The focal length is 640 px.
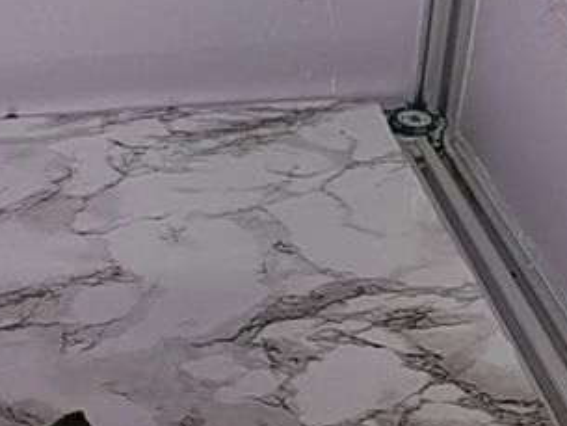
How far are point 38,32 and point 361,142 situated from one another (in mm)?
257

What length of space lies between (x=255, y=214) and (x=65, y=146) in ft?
0.499

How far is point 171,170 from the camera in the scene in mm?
398

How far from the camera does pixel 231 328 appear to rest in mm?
292

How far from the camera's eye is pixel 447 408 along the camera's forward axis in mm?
252

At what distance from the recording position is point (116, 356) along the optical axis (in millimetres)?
277

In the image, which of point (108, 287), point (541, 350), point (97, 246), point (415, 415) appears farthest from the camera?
point (97, 246)

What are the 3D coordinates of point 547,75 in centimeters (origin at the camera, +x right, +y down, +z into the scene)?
(15.9, -8.2, 35.8)

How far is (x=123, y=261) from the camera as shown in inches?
12.93

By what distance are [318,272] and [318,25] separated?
0.232 meters

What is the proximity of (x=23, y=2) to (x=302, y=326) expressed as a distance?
1.058ft

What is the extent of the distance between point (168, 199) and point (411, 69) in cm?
24.4

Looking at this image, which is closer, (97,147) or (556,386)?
(556,386)

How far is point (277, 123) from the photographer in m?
0.446

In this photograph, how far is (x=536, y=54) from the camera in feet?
1.207

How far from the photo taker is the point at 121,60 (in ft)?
1.554

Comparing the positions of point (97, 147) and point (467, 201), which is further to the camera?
point (97, 147)

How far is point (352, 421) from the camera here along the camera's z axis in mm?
249

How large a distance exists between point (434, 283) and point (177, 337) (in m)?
0.128

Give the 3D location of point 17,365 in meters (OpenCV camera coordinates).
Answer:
(-0.120, 0.070, 0.269)

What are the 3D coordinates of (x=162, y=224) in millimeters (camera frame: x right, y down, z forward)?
(-67, 7, 354)

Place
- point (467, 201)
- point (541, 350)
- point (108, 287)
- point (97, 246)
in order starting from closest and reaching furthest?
point (541, 350)
point (108, 287)
point (97, 246)
point (467, 201)

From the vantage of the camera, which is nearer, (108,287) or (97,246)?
(108,287)
